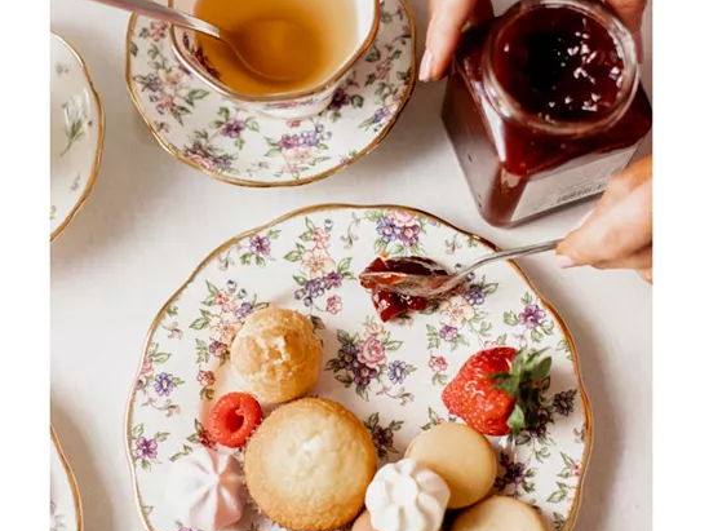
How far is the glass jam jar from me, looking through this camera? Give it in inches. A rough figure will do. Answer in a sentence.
In camera coordinates, the glass jam jar has a depth of 15 in.

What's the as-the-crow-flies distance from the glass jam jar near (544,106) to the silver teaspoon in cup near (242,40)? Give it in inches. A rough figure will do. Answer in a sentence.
The actual distance between the glass jam jar near (544,106) and the silver teaspoon in cup near (242,40) is close to 5 in.

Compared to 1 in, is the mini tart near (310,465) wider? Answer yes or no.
Yes

